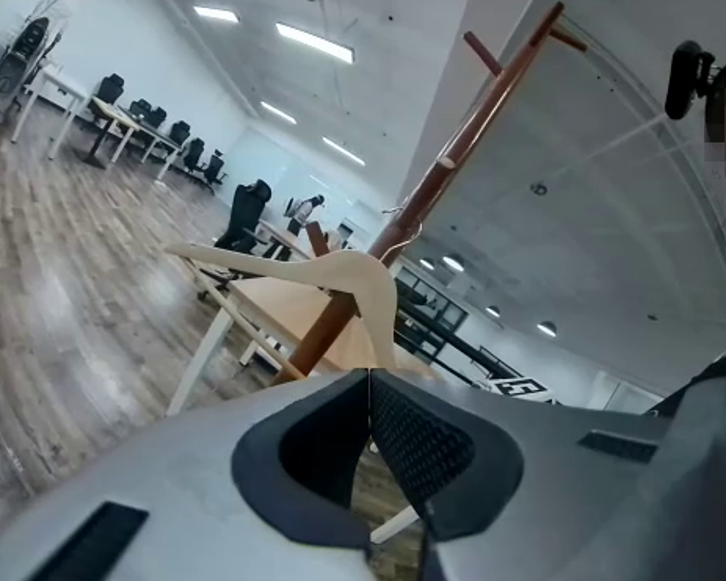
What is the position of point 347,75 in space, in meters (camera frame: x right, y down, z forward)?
(-0.247, -3.317, 2.774)

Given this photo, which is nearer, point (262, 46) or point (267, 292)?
point (267, 292)

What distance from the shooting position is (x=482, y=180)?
302.1 cm

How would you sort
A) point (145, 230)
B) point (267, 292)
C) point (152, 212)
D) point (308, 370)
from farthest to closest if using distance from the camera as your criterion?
1. point (152, 212)
2. point (145, 230)
3. point (267, 292)
4. point (308, 370)

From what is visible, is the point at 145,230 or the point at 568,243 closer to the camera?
the point at 145,230

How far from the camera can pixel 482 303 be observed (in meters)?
4.940

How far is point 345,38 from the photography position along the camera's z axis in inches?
81.51

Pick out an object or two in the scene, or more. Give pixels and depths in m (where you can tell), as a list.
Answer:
- rack (441,185): 0.243 m
- hanger (330,279)

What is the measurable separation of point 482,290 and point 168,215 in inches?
228.60

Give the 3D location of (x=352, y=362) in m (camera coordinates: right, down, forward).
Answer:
(-0.039, 0.263, 0.856)

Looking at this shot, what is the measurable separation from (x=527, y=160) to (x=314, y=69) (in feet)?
11.895

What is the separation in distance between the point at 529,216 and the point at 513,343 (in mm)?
3149

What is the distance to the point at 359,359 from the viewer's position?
92.1 cm

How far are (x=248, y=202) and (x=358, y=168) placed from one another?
350.0cm

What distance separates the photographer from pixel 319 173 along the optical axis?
184.21 inches

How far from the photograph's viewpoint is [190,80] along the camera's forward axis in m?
3.274

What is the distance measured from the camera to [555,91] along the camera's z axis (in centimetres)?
126.5

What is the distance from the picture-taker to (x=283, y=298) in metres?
0.932
